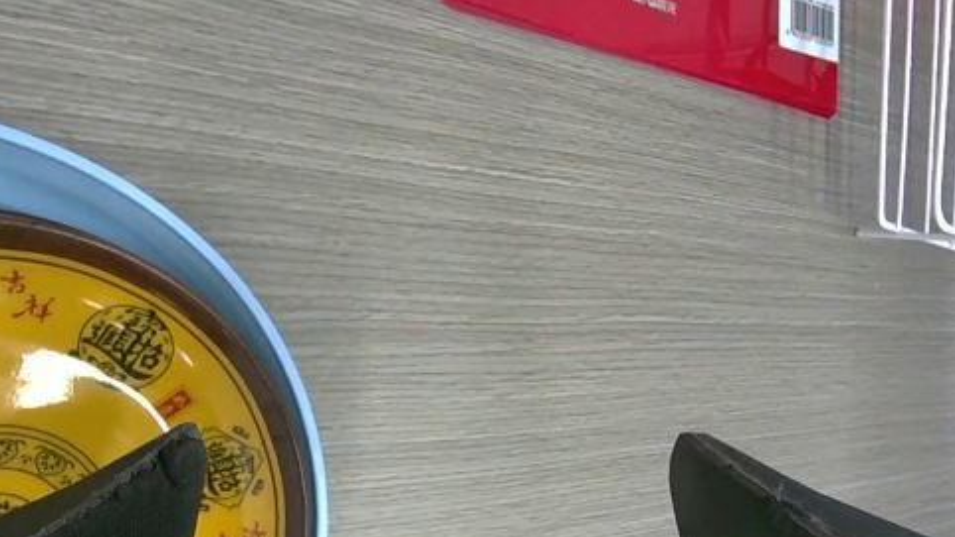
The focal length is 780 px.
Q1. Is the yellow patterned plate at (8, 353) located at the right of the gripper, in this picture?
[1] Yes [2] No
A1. [2] No

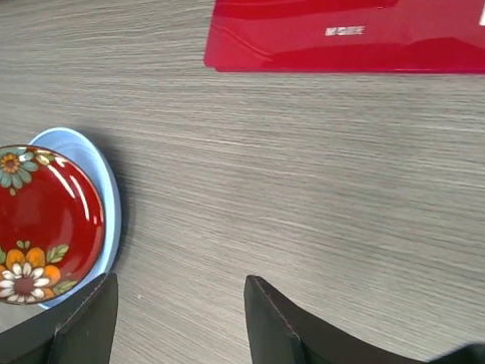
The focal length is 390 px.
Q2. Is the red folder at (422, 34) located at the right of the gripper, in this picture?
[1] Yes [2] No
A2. [1] Yes

